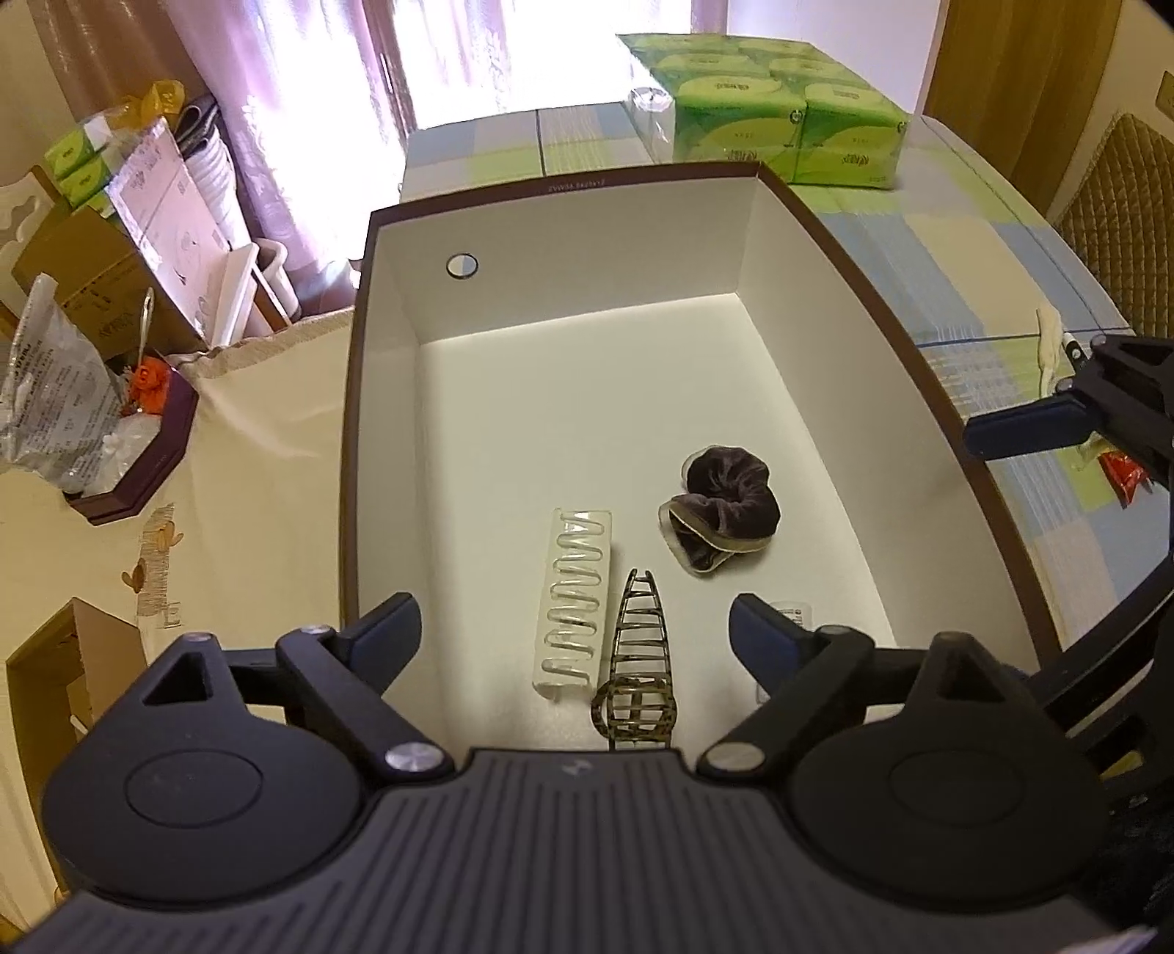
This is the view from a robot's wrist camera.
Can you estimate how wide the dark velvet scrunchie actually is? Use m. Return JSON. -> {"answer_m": 0.063}
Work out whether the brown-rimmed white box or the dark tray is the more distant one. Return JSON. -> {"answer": "dark tray"}
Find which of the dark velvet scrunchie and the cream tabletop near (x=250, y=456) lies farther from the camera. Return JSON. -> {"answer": "cream tabletop"}
